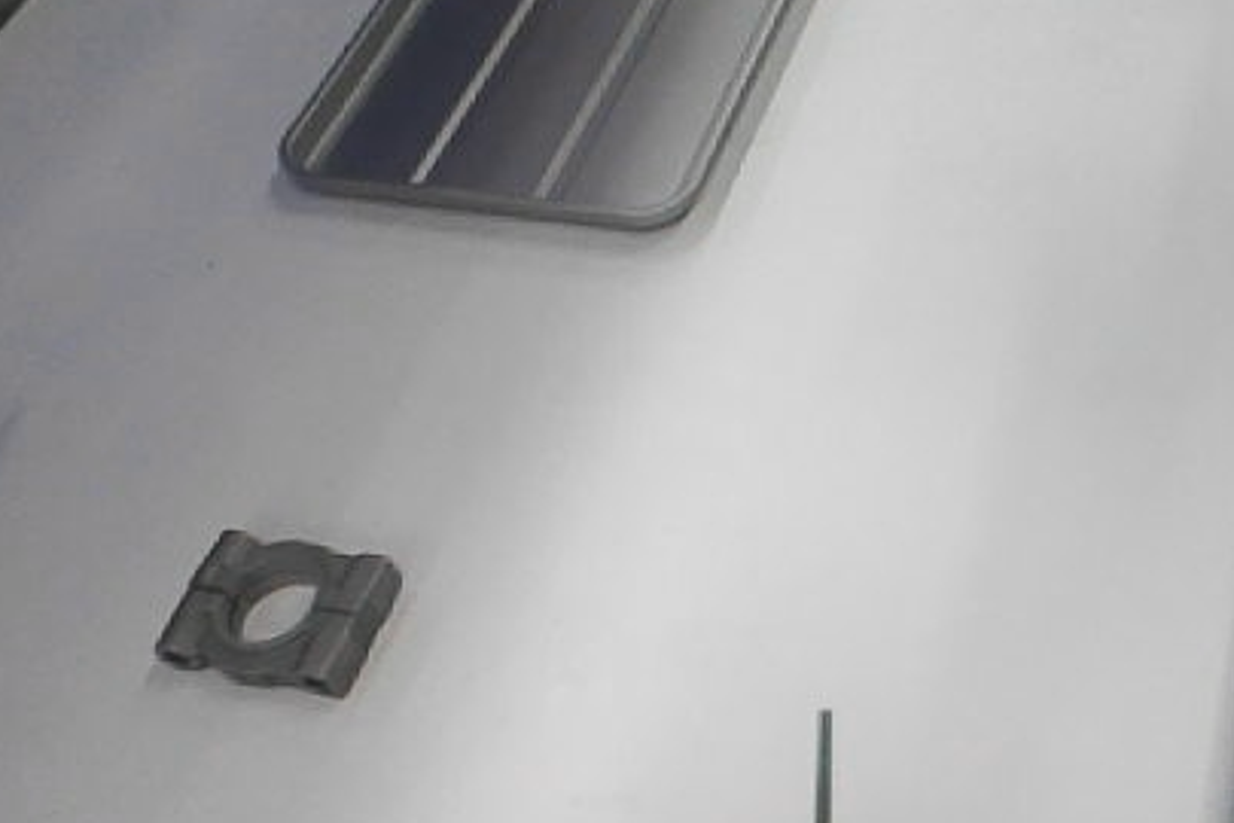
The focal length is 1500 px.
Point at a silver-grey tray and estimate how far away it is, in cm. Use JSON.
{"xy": [553, 89], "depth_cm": 49.2}
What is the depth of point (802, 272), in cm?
43.9
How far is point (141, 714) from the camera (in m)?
0.381
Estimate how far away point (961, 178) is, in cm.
45.1
